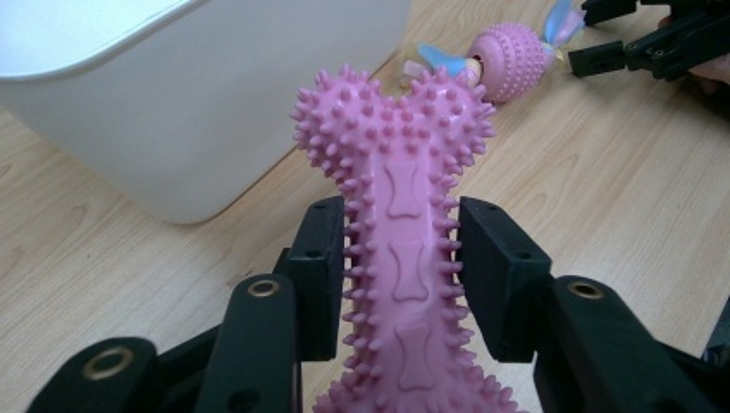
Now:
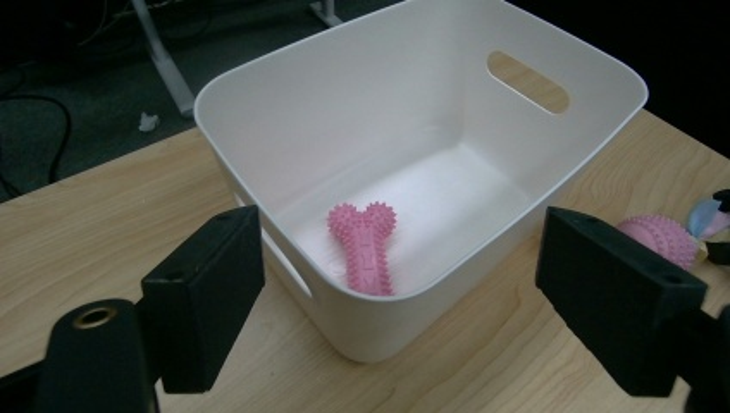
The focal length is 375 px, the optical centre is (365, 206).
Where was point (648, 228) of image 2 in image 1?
[499, 39]
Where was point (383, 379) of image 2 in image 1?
[217, 241]
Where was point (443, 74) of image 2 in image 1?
out of view
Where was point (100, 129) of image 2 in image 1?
out of view
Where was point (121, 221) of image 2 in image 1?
out of view
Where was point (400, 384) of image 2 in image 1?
[237, 243]
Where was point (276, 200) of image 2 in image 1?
hidden
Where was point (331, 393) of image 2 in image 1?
[159, 263]
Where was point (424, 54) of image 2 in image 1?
out of view
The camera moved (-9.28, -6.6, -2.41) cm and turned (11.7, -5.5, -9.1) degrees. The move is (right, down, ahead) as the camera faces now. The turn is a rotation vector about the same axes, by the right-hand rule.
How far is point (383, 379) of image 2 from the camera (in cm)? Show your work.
In image 1: (217, 241)
Lens distortion: small
With the camera's turn undone = (217, 241) rotated by (-11.7, 5.5, 9.1) degrees = (243, 296)
Shift in x = 243 - 383 = -140 px
Pixels from centre = 243 - 365 = -122 px
Depth = (focal length * move right - pixels from centre * move ahead) / shift = (375 * (-9.28) - (-122) * (-2.41)) / (-140) = (-3480 - 294.02) / (-140) = -3774.02 / (-140) = 27.0 cm
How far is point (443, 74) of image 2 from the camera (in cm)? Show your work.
In image 1: out of view, so can't triangulate
Estimated depth: about 36.4 cm
